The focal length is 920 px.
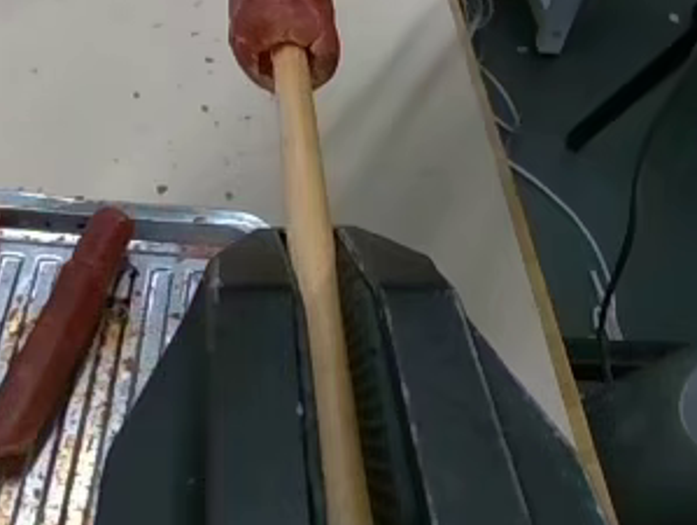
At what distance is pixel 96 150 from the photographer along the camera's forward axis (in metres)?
0.346

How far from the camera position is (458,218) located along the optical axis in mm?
356

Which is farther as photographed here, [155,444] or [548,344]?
[548,344]

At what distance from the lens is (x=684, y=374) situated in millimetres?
449

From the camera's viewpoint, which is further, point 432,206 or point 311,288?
point 432,206

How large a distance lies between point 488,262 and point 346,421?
273 mm

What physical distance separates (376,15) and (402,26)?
0.014m

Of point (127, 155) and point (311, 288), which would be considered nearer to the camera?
point (311, 288)

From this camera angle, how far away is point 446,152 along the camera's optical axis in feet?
1.247

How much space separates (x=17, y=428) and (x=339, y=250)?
6.88 inches

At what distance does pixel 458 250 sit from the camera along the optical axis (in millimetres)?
345

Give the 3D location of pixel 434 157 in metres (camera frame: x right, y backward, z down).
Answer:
(0.034, -0.377, -0.043)

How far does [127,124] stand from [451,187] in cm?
13.1

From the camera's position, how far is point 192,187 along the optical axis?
34.1 cm

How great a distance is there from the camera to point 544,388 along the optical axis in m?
0.312

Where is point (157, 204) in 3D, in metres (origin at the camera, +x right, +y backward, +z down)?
(-0.070, -0.332, -0.021)

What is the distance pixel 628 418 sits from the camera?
46.5cm
